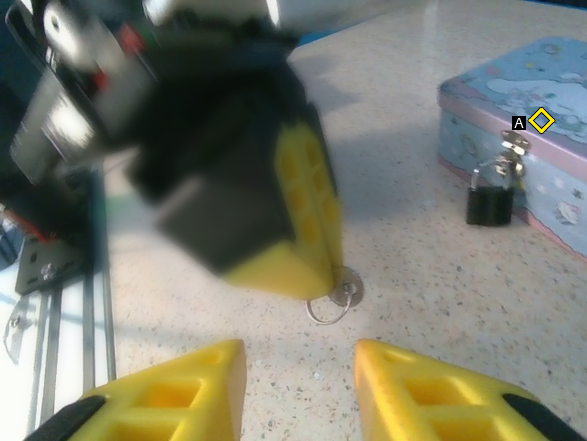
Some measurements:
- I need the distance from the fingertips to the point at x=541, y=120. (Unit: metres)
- 0.244 m.
